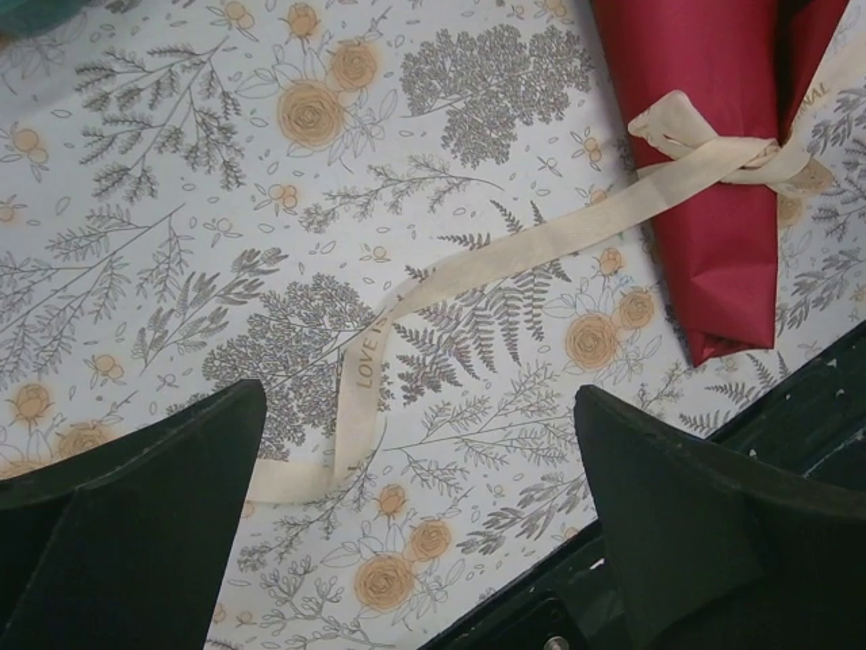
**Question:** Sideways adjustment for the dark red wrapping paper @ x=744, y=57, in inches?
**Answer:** right 7.7

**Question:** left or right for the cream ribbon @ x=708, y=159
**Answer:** right

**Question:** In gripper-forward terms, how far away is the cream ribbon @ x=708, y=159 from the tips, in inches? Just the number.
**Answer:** 8.1

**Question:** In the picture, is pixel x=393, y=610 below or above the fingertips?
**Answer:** below

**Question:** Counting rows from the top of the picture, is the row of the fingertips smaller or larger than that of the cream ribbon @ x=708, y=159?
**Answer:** larger

